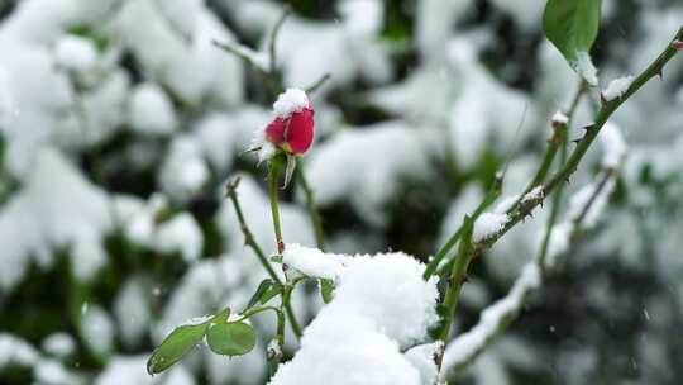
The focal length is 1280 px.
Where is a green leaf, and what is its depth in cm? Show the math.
Position in the image: (175, 347)
Endpoints: (147, 371), (206, 322)
Apparent size = √((206 − 147)² + (371 − 322)²) = 77 px
Physical size ≈ 3.1 cm
Distance from the camera = focal length × physical size ÷ apparent size = 1280 × 3.1 ÷ 77 = 51.5 cm
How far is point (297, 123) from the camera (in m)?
0.579
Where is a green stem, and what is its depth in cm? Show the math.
Position in the image: (548, 189)
Endpoints: (439, 364), (682, 27)
Apparent size = √((682 − 439)² + (364 − 27)²) = 415 px
Physical size ≈ 17.4 cm
Distance from the camera = focal length × physical size ÷ apparent size = 1280 × 17.4 ÷ 415 = 53.7 cm
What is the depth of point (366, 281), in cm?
48.8
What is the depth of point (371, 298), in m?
0.482
